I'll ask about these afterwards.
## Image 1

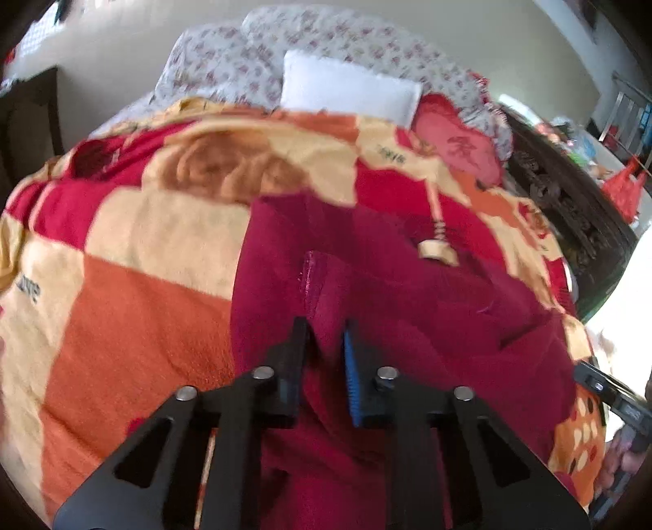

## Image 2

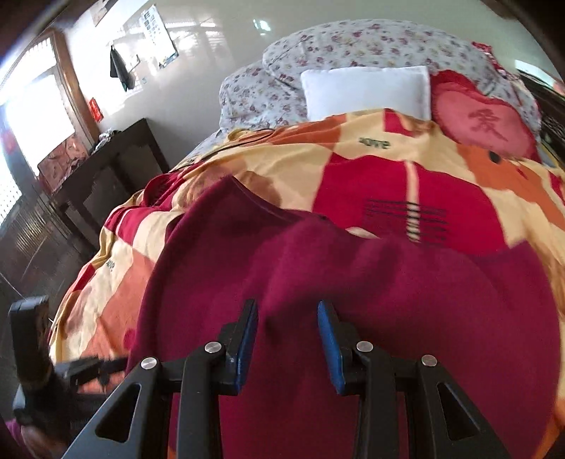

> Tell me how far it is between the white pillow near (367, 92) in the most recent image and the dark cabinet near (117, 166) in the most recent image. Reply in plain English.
Looks like 236 centimetres.
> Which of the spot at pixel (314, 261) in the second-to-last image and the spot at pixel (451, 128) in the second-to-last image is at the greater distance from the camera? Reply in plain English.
It would be the spot at pixel (451, 128) in the second-to-last image.
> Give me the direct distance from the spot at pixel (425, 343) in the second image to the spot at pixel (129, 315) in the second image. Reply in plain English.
I get 33 centimetres.
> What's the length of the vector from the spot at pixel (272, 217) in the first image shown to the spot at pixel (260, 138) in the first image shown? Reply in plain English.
Close to 18 centimetres.
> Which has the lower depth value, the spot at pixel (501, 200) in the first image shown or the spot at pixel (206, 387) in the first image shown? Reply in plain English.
The spot at pixel (206, 387) in the first image shown is in front.
